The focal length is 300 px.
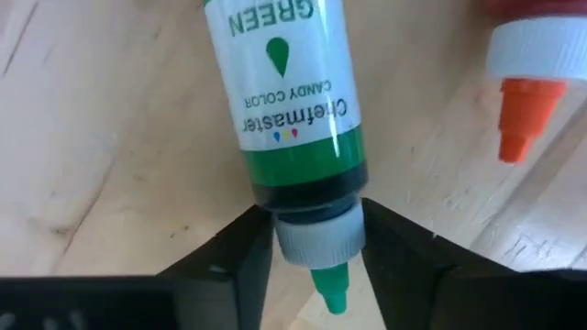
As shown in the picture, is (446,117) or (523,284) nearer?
(523,284)

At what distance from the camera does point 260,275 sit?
79mm

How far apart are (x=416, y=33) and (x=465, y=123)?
0.119 feet

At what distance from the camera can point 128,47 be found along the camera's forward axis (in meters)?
0.093

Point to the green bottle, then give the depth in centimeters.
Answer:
(286,102), 6.9 centimeters

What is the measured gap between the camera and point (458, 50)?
3.94 inches

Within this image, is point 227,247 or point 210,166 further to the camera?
point 210,166

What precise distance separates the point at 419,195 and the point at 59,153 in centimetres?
12.8

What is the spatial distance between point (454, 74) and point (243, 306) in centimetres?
9.8

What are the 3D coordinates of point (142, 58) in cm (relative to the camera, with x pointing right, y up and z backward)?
(-4.7, 3.4, -9.4)

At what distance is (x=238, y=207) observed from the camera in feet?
0.355

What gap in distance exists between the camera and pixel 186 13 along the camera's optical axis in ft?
0.302

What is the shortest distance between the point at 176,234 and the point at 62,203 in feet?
0.132

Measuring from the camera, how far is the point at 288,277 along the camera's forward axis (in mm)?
116

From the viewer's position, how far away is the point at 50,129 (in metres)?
0.097

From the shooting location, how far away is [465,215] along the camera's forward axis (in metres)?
0.115

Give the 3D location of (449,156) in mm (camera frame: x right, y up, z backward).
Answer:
(58, 3, -109)
